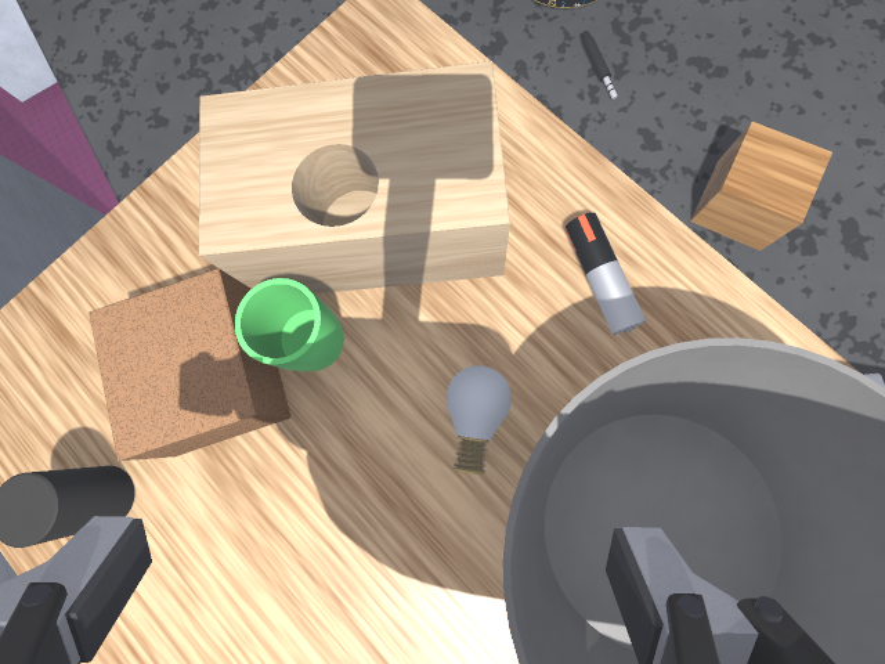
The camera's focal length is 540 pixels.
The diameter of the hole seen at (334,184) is 0.039 metres.
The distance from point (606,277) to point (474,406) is 0.097 metres.
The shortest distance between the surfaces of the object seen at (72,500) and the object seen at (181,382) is 0.027 metres.
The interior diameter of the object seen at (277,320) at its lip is 0.036 metres.
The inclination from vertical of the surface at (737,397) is 15°.
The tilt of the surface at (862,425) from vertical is 11°.
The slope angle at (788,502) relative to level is 73°.
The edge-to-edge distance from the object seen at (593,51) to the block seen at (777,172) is 0.069 metres.
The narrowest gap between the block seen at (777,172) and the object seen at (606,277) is 0.050 metres.
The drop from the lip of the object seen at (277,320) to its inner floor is 0.047 metres.
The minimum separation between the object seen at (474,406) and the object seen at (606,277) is 0.063 metres.
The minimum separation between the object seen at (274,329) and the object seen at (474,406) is 0.063 metres.
